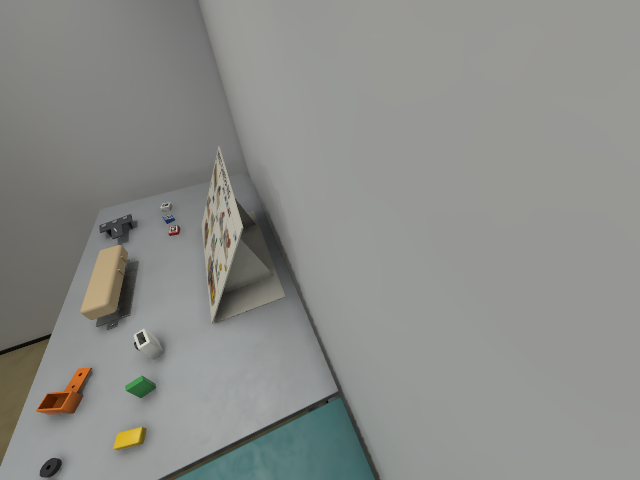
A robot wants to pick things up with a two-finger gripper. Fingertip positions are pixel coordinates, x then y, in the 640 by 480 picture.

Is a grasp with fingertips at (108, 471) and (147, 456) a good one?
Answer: No

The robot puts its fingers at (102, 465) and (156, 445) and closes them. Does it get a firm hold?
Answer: No

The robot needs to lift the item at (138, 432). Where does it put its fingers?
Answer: [[127, 455], [136, 424]]

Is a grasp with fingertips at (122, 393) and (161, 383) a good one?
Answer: Yes

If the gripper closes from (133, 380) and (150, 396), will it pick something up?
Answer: Yes

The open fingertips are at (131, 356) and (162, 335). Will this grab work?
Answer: Yes

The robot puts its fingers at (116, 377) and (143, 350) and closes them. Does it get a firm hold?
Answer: No

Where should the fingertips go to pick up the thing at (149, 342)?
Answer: [[134, 353], [159, 337]]

